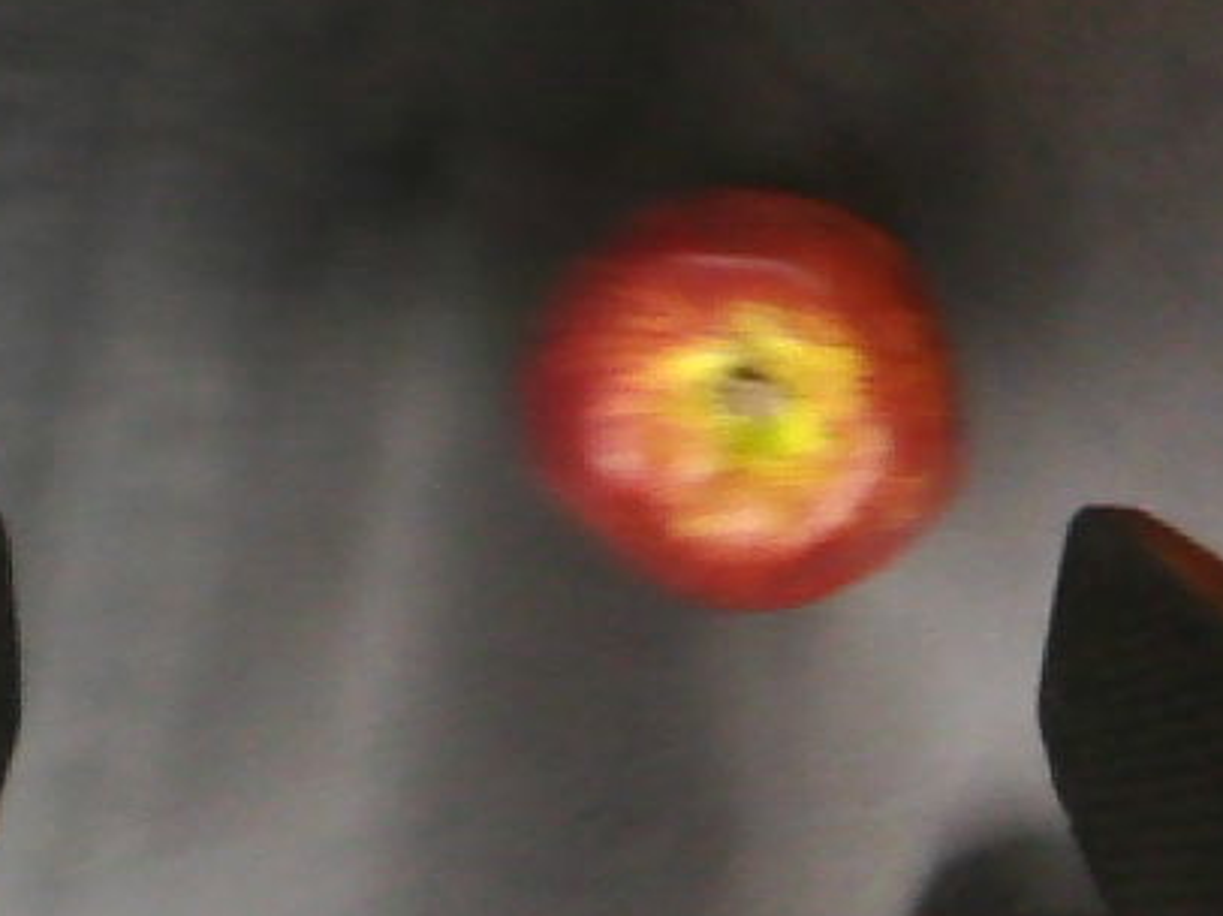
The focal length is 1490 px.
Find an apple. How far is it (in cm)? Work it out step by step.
Position in the image: (739, 408)
Opposite edges: (605, 249), (904, 547)
Size in pixels = sqrt((904 - 605)^2 + (547 - 249)^2) = 422 px
Physical size: about 6.5 cm
Depth = focal length * physical size / size in pixels = 1490 * 6.5 / 422 = 23.0 cm
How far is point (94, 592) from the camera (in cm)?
30.8
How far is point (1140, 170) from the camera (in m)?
0.29
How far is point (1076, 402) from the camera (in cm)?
28.6
